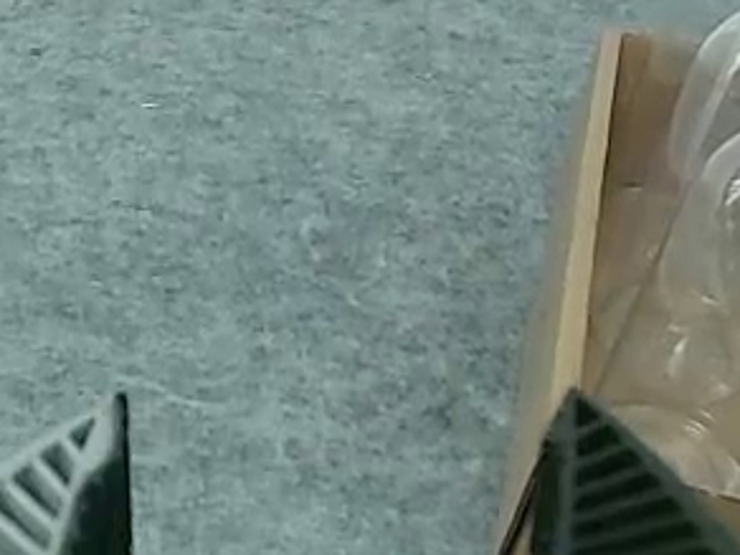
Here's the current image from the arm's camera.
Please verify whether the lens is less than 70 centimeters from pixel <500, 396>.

yes

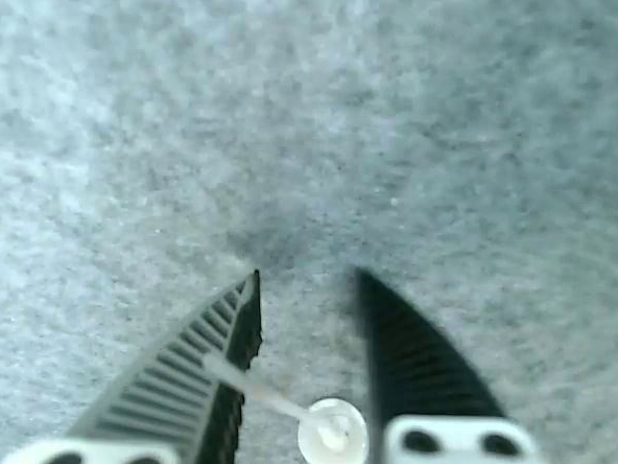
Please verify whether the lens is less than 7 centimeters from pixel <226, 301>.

no

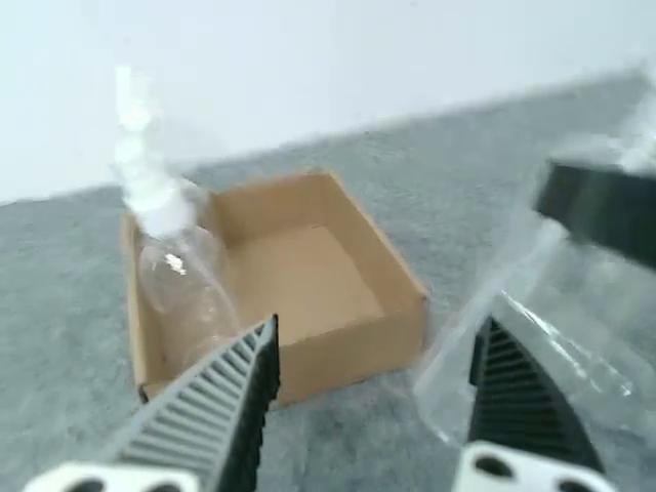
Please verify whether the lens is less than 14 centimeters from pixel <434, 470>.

no

